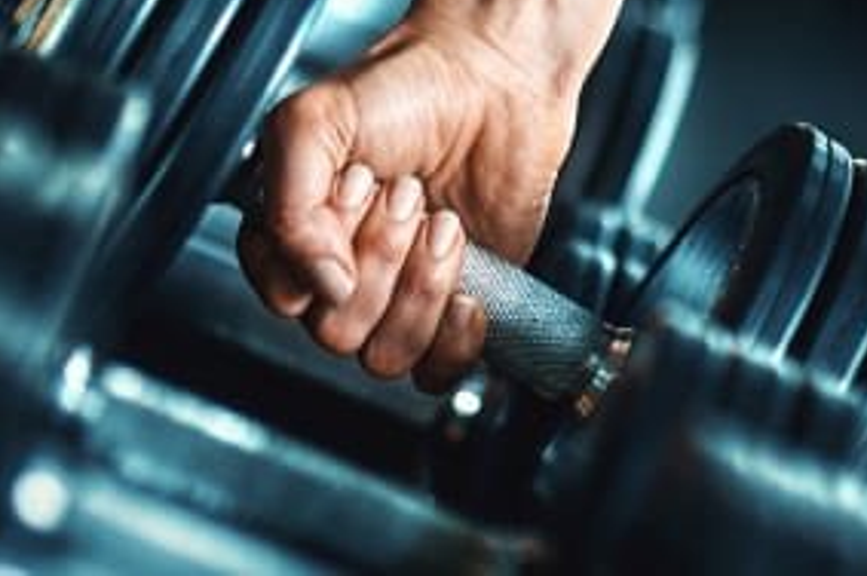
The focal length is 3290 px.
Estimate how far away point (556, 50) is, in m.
1.245
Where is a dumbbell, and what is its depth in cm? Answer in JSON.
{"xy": [237, 19], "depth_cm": 107.4}
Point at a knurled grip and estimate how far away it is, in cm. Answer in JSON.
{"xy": [513, 317], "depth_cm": 112.6}
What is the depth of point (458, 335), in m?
1.158
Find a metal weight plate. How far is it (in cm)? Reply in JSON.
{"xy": [246, 62], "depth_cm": 107.3}
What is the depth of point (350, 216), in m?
1.136
